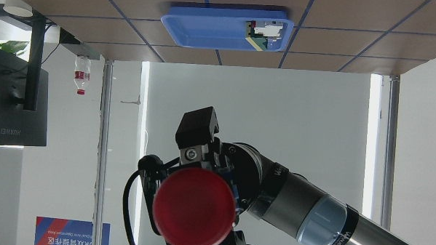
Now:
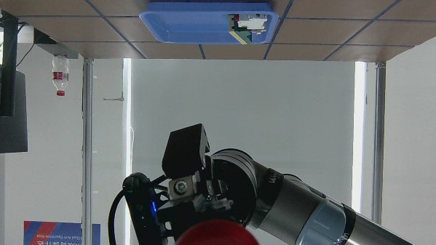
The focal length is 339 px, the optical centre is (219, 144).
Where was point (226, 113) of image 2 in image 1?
[240, 121]
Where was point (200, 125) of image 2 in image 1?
[211, 107]
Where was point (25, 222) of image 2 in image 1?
[38, 218]
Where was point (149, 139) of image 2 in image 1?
[163, 142]
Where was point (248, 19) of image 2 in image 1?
[264, 26]
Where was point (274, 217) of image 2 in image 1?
[277, 208]
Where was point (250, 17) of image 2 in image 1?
[266, 24]
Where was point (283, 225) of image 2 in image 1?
[286, 216]
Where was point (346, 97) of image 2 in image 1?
[360, 110]
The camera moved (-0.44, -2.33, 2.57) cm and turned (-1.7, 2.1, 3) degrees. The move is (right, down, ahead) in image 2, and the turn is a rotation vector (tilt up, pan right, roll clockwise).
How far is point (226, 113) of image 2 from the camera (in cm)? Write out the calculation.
In image 1: (240, 121)
Lens distortion: small
Corrected for the turn = (240, 121) rotated by (1.7, -2.1, -3) degrees = (226, 110)
Parallax in y = 110 − 113 = -3 px, too small to triangulate
Depth ≈ 241.0 cm
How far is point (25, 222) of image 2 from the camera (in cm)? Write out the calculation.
In image 1: (38, 218)
Lens distortion: small
Corrected for the turn = (38, 218) rotated by (1.7, -2.1, -3) degrees = (27, 219)
Parallax in y = 219 − 222 = -3 px, too small to triangulate
Depth ≈ 248.2 cm
